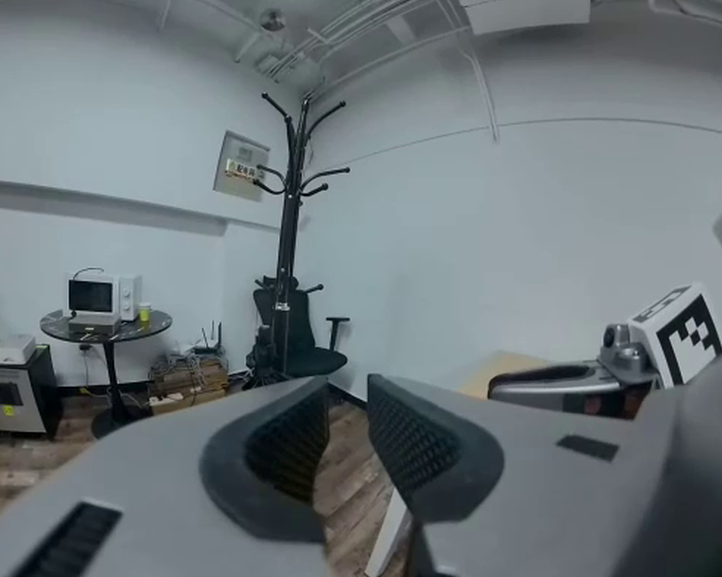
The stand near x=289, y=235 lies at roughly 0.68 m from the camera.
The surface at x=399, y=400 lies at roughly 0.09 m from the camera.
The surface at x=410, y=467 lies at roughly 0.07 m from the camera.
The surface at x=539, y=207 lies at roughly 1.01 m from the camera.
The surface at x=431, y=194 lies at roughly 1.38 m from the camera.
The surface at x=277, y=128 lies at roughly 1.75 m from the camera.
